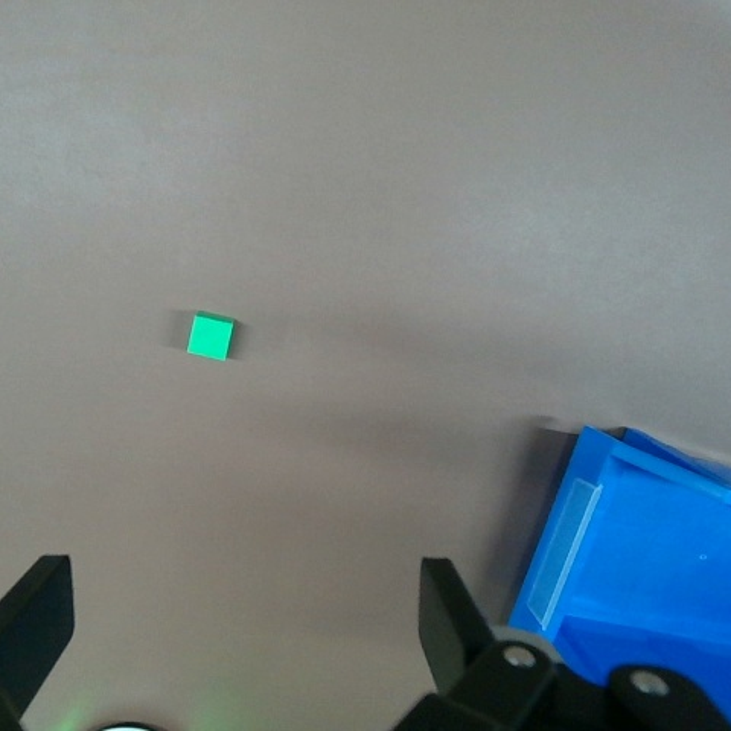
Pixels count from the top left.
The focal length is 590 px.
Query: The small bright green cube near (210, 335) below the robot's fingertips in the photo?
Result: No
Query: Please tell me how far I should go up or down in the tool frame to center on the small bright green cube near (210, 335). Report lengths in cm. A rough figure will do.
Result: Up: 6 centimeters
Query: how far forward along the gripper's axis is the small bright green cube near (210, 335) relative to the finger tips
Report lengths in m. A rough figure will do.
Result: About 0.37 meters
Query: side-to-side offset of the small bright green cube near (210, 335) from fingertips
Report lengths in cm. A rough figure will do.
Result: Left: 6 centimeters
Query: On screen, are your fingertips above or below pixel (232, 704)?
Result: Above
